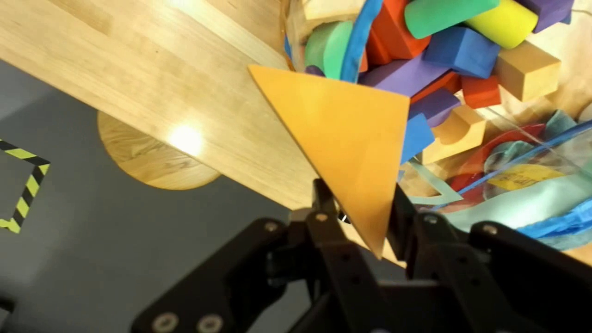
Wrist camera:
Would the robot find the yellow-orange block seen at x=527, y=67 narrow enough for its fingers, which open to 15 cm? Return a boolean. true
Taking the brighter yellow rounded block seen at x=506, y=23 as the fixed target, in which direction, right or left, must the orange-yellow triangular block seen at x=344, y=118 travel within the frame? right
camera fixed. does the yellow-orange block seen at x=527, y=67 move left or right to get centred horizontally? left
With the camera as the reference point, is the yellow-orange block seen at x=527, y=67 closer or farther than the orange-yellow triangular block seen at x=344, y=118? farther
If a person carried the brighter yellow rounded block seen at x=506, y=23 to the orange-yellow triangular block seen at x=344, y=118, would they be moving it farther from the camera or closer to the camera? closer
